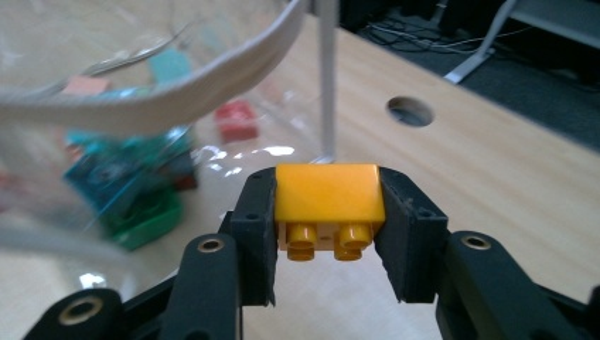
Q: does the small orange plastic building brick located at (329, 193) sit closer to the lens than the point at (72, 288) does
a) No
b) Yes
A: b)
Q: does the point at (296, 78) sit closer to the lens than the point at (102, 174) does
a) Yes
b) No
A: b)
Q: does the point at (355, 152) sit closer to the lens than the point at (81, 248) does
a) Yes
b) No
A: b)
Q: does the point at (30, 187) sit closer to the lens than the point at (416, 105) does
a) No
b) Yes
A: b)
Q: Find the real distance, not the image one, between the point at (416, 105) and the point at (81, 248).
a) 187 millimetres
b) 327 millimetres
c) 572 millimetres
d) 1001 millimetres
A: b)
